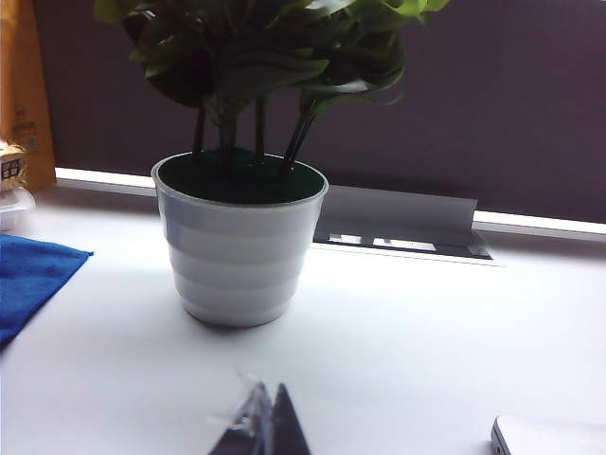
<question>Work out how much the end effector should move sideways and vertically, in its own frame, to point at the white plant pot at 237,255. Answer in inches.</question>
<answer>It's 2.1 inches to the left and 4.4 inches down.</answer>
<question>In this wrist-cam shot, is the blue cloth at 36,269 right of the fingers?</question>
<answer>no</answer>
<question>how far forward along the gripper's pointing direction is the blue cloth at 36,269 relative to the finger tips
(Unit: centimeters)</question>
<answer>About 30.1 centimeters.</answer>
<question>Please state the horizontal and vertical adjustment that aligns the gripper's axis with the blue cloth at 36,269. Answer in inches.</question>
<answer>To center the blue cloth at 36,269 on the tool axis, the gripper moves 10.9 inches to the left and 6.8 inches down.</answer>
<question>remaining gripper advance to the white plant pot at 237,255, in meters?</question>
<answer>Something like 0.235 meters.</answer>
